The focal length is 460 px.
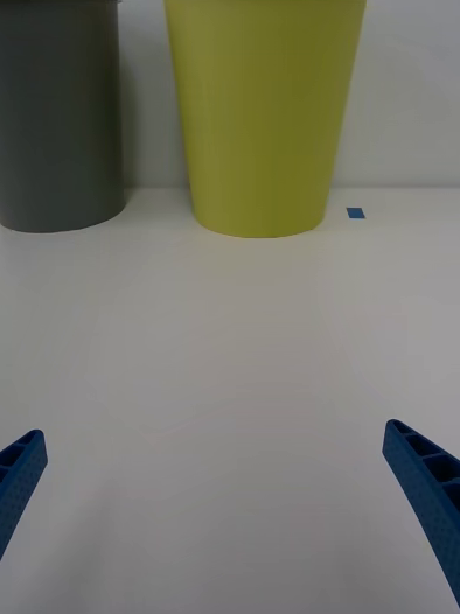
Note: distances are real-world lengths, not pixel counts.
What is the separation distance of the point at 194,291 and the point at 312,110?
20.3 cm

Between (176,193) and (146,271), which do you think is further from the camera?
(176,193)

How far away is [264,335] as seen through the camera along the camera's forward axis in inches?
13.52

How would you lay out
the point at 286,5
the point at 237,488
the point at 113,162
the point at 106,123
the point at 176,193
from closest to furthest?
1. the point at 237,488
2. the point at 286,5
3. the point at 106,123
4. the point at 113,162
5. the point at 176,193

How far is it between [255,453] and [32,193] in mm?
392

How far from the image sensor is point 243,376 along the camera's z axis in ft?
0.998

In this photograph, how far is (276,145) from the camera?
440 millimetres

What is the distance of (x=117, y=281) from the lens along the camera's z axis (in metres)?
0.417

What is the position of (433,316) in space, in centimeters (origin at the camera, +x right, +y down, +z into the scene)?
(16.0, 0.8, 36.4)

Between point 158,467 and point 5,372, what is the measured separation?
0.139m

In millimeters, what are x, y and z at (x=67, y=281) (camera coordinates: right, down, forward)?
(-151, -23, 418)

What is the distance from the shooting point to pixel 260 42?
1.260 feet

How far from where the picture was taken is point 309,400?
0.934 feet

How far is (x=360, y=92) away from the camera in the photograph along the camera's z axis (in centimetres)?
58.0

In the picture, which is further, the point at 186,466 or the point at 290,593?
the point at 186,466

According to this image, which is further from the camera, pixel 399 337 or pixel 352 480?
pixel 399 337

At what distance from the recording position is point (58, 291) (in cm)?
40.3

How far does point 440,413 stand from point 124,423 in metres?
0.188

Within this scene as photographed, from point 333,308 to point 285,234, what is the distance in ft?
0.492

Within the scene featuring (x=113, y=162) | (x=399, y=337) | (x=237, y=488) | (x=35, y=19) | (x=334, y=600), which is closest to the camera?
(x=334, y=600)

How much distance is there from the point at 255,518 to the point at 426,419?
12.2 centimetres

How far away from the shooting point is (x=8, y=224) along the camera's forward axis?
52.9cm

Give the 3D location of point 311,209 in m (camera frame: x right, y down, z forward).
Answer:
(0.088, -0.106, 0.498)
